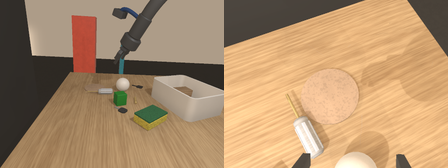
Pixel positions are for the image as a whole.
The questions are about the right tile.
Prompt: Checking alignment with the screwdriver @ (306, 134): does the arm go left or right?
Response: left

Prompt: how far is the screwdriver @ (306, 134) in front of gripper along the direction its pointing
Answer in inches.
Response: about 3.9 in

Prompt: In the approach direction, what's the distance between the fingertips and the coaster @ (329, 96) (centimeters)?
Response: about 14.4 cm

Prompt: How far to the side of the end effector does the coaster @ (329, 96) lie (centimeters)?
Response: 4.5 cm to the left

